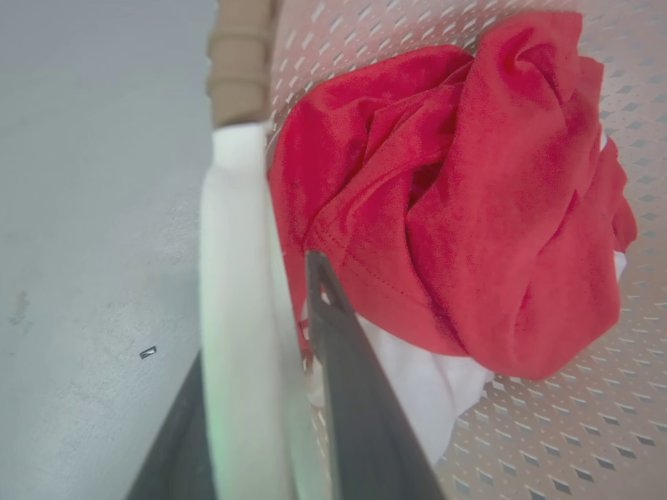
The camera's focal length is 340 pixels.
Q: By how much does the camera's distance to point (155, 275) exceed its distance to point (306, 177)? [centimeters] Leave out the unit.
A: 4.3
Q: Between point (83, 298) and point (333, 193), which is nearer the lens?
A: point (333, 193)
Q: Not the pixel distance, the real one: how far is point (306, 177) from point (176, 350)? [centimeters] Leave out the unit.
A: 15.0
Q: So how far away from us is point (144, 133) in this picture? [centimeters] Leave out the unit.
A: 21.5
